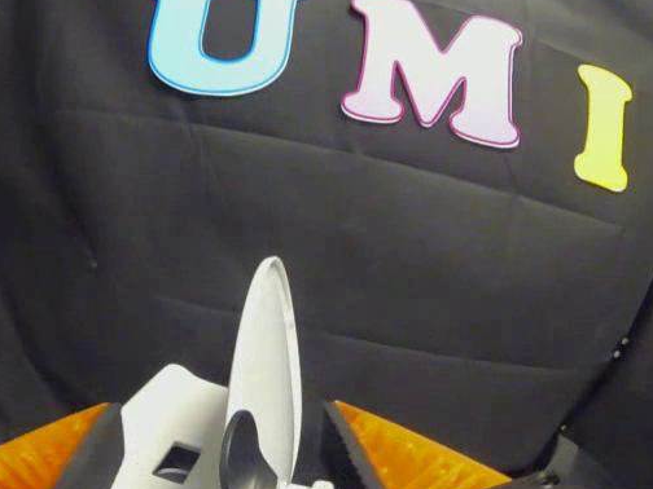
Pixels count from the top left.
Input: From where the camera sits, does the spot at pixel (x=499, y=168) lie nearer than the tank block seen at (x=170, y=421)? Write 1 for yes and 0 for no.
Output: 0
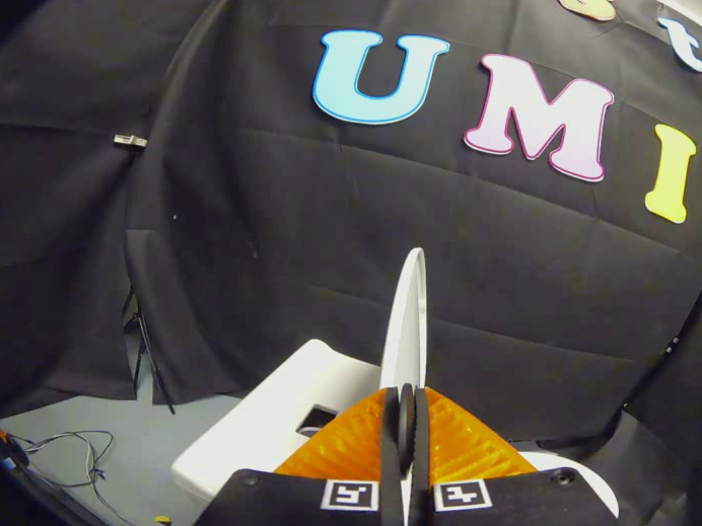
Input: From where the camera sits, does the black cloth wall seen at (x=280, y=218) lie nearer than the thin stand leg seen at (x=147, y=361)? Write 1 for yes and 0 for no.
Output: 1
